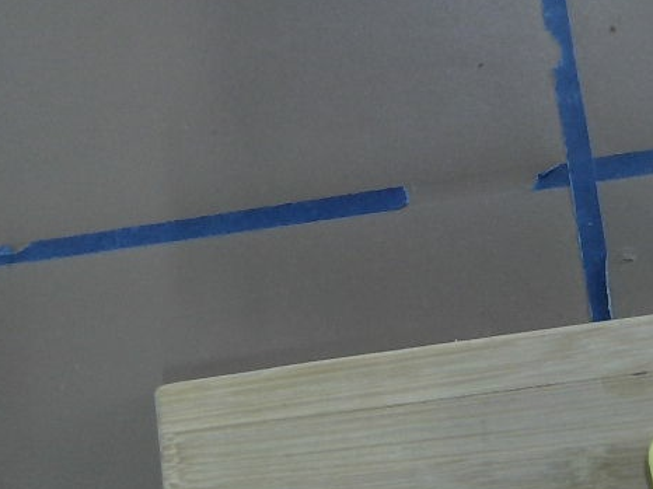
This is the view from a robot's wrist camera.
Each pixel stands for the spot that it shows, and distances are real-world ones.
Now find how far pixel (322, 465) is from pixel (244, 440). roughly 1.4 inches
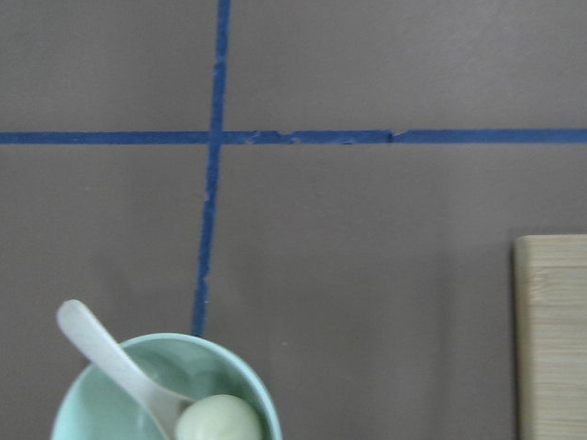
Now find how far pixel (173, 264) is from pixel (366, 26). roughly 8.9 inches
